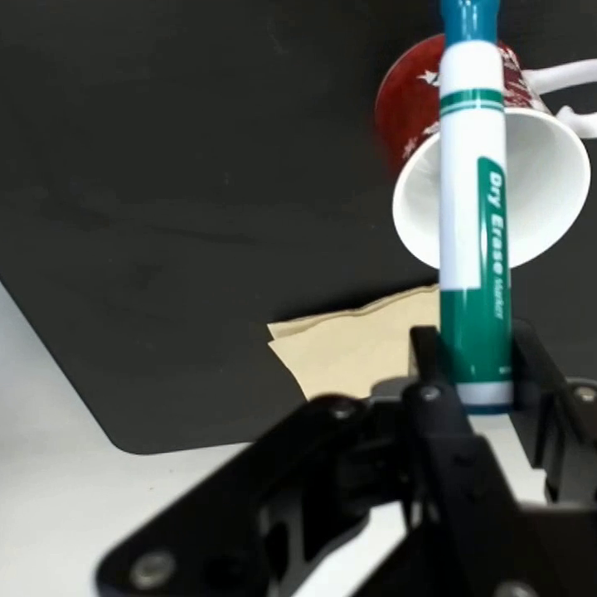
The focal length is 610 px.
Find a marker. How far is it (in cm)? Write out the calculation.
Position in the image: (474, 262)
Opposite edges: (440, 206), (505, 205)
Apparent size = √((505 − 440)² + (206 − 205)²) = 65 px
Real size ≈ 1.6 cm
Depth = focal length × real size ÷ apparent size = 610 × 1.6 ÷ 65 = 15.0 cm
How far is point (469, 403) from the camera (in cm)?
15.1
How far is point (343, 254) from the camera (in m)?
0.415
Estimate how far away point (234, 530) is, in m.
0.088
